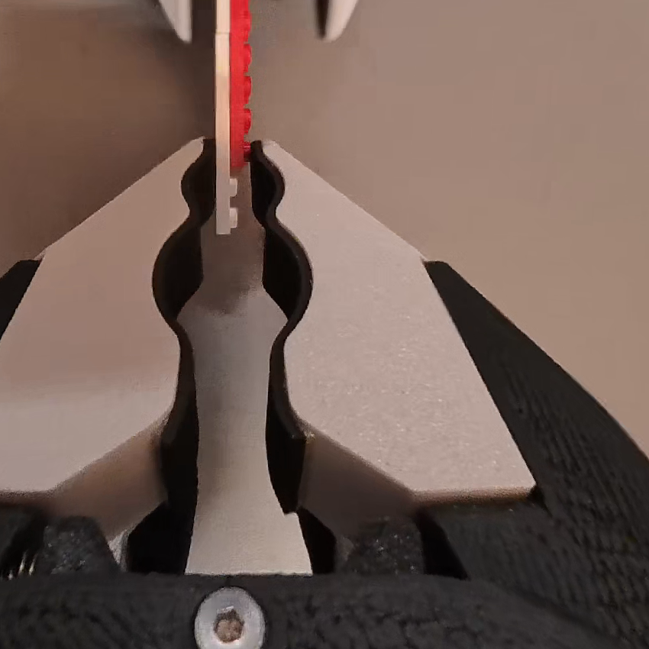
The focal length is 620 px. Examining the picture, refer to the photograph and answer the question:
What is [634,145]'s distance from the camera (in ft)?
0.647

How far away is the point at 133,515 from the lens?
7.7 cm

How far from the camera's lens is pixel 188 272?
0.103 m

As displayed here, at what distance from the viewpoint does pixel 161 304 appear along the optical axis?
9.2 centimetres

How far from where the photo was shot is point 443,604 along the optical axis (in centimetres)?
5.9

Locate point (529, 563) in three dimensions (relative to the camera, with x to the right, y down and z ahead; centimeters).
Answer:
(1.8, 2.1, 6.7)

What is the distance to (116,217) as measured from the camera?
0.100 meters

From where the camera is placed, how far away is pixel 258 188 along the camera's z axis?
0.399ft

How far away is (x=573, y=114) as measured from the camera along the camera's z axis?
0.624ft

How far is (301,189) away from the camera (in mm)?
111
